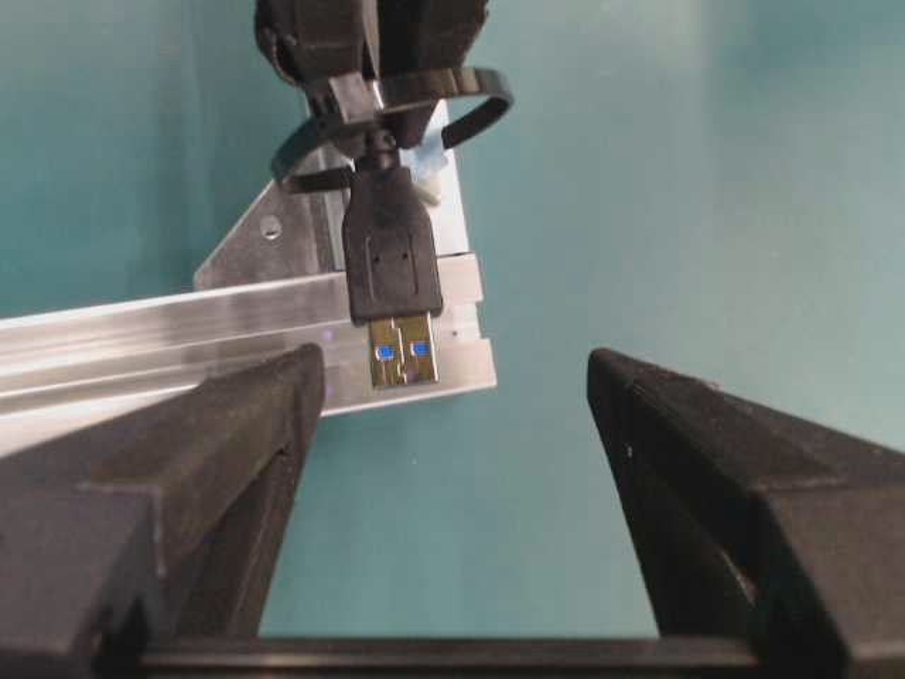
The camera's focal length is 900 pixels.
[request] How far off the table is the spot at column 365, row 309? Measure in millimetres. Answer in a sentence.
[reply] Measured up from the table, the spot at column 365, row 309 is at 59 mm.
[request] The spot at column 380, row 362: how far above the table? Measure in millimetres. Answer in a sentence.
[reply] Measured up from the table, the spot at column 380, row 362 is at 58 mm.
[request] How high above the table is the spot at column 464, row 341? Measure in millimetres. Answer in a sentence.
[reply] Relative to the table, the height of the spot at column 464, row 341 is 19 mm.
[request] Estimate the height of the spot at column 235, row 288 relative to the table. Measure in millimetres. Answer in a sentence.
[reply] Measured up from the table, the spot at column 235, row 288 is at 25 mm.
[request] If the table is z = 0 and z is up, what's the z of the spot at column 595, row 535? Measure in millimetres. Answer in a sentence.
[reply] Relative to the table, the height of the spot at column 595, row 535 is 0 mm.
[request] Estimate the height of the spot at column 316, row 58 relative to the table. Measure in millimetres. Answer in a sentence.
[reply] Relative to the table, the height of the spot at column 316, row 58 is 110 mm.
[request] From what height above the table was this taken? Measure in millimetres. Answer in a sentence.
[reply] The camera is 224 mm above the table.
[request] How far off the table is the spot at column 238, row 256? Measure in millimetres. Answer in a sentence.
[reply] The spot at column 238, row 256 is 22 mm above the table.
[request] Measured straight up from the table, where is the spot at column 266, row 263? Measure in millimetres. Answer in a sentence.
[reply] Measured up from the table, the spot at column 266, row 263 is at 22 mm.
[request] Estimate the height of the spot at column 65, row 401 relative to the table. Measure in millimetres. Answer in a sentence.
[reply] The spot at column 65, row 401 is 24 mm above the table.
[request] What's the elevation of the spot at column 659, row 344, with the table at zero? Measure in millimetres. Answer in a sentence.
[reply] The spot at column 659, row 344 is 0 mm above the table.
